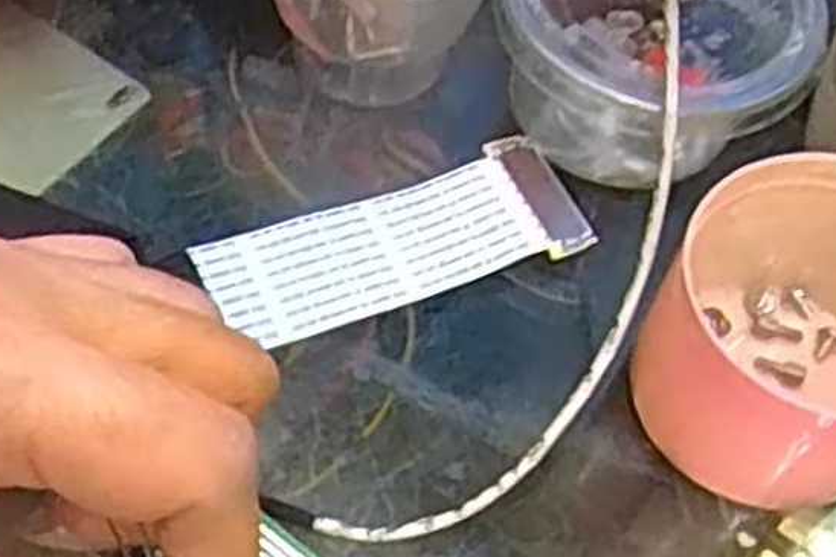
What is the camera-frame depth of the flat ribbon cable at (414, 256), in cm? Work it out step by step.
Opposite edges: (217, 307), (564, 185)
Actual size parallel to the image plane ≈ 9.4 cm
Apparent size = √((564 - 217)² + (307 - 185)²) = 368 px
Focal length ≈ 1170 px
Distance from the camera = focal length · actual size / apparent size = 1170 · 9.4 / 368 = 29.9 cm
